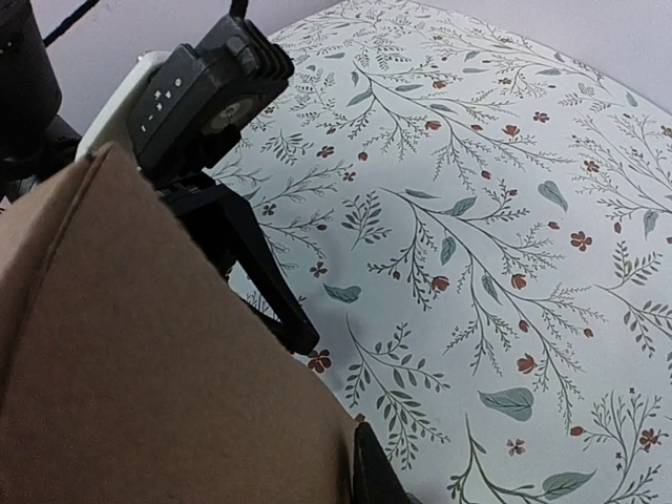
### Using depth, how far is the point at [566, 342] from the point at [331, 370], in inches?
5.9

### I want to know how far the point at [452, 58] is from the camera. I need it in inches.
14.8

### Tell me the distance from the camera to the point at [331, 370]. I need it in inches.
8.6

